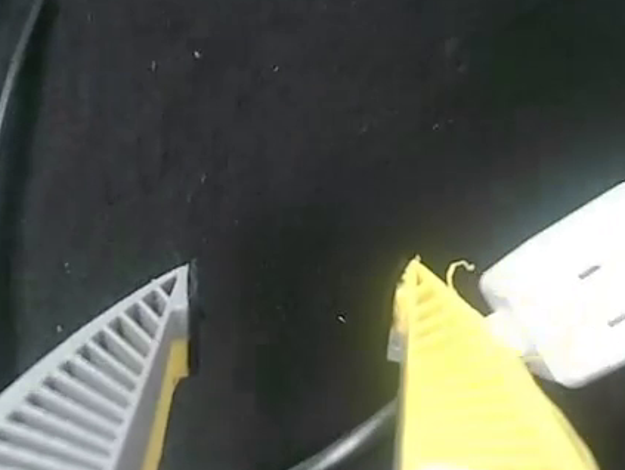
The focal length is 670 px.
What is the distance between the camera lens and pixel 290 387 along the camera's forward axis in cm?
15.9

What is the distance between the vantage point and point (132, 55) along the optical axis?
160 mm

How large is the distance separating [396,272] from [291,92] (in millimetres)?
51

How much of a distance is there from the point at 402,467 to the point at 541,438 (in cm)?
1.8

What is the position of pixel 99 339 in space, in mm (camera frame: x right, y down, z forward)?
(-33, 16, 102)

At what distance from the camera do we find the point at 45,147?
155 millimetres

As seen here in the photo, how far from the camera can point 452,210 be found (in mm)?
168

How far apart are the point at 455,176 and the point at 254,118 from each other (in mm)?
52

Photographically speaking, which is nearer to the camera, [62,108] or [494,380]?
[494,380]

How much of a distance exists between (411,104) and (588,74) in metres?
0.05

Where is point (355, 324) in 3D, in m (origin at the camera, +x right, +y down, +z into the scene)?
(0.010, 0.021, 0.162)

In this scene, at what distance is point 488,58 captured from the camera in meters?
0.17

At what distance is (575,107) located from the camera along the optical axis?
0.17 m

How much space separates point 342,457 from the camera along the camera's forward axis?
158mm

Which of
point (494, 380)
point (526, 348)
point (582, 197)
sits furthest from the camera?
point (582, 197)

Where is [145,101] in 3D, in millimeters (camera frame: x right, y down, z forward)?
(-40, -32, 159)

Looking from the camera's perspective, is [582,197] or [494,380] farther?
[582,197]

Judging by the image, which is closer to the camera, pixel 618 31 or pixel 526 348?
pixel 526 348

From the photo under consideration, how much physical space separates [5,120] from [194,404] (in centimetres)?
8.0

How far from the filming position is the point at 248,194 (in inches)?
6.34

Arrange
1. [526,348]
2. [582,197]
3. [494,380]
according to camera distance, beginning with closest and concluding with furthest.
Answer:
[494,380] < [526,348] < [582,197]

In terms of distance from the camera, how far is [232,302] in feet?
0.52

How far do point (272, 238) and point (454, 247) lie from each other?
4.4 centimetres
